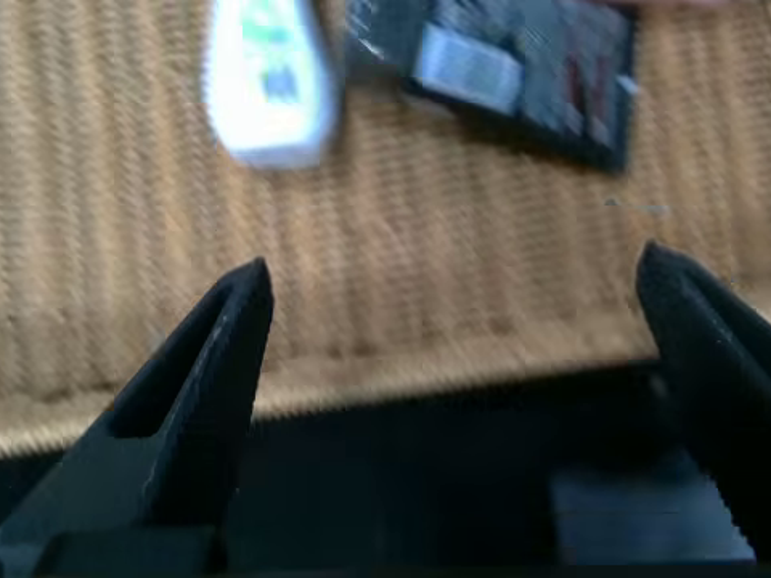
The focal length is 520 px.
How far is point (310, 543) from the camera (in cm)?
22.9
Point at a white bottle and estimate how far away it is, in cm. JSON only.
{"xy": [270, 85], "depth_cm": 19.1}
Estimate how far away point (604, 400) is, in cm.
23.5
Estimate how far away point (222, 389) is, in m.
0.09
